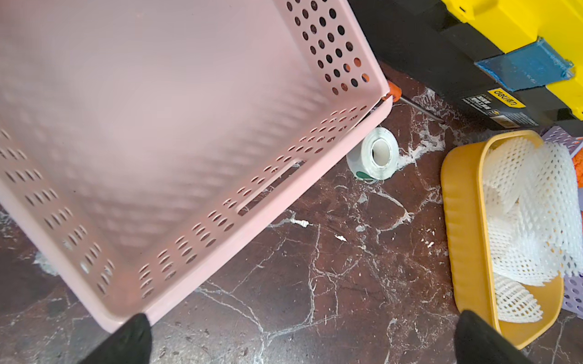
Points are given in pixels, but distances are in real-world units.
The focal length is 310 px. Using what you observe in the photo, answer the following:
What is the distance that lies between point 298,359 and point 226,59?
282mm

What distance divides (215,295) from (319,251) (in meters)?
0.11

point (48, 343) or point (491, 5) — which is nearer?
point (491, 5)

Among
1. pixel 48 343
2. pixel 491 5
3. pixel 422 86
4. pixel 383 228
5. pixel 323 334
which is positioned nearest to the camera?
pixel 491 5

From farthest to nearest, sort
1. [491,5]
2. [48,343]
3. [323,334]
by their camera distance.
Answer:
1. [323,334]
2. [48,343]
3. [491,5]

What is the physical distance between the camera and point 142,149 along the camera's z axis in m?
0.25

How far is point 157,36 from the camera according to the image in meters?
0.25

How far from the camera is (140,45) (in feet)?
0.81

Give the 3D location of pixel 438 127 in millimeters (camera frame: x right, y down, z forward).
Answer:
(202, -70, 408)

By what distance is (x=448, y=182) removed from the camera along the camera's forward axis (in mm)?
391

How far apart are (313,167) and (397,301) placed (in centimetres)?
23.6

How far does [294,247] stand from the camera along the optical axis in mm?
318

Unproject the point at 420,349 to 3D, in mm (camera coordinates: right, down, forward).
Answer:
(162, 194, 398)

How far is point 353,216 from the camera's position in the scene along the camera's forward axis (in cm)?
35.0

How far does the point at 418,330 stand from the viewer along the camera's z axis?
1.300 ft

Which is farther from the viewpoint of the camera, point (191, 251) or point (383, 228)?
point (383, 228)

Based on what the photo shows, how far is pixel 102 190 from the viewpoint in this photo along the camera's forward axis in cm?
24.2

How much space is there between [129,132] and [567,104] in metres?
0.42

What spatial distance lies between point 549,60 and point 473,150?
0.432 ft

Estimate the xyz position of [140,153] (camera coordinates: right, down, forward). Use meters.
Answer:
(-0.121, -0.022, 0.252)

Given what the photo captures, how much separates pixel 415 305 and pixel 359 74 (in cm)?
28.1

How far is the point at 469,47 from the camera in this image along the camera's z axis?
0.866ft

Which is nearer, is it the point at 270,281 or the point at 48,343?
the point at 48,343
